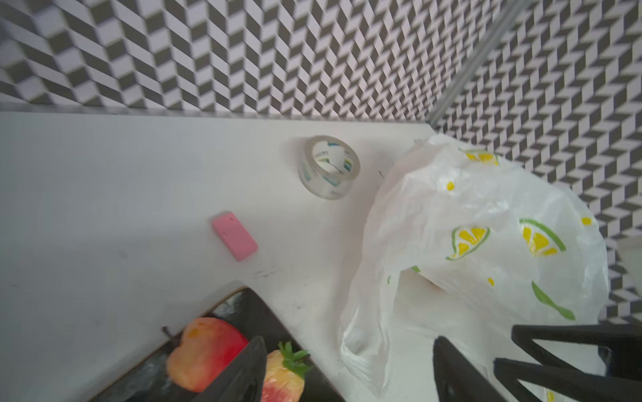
> Would it be false to say the grey tape roll near (x=328, y=161) is to the right of the pink block near (x=230, y=230) from the camera's view?
(a) no
(b) yes
a
> A helper must lay a rope straight from the camera to one object. Which requires the longest rope, the grey tape roll near (x=328, y=161) or the pink block near (x=230, y=230)?
(a) the grey tape roll
(b) the pink block
a
> Suppose the frame gets spun around a half turn. Would the pink block near (x=230, y=230) then be to the right or left of the grey tape roll near (x=328, y=161)?
(a) left
(b) right
b
> Would the grey tape roll near (x=328, y=161) have a smaller row number than the pink block near (x=230, y=230) in an image array where row 0 is the top?
(a) yes
(b) no
a
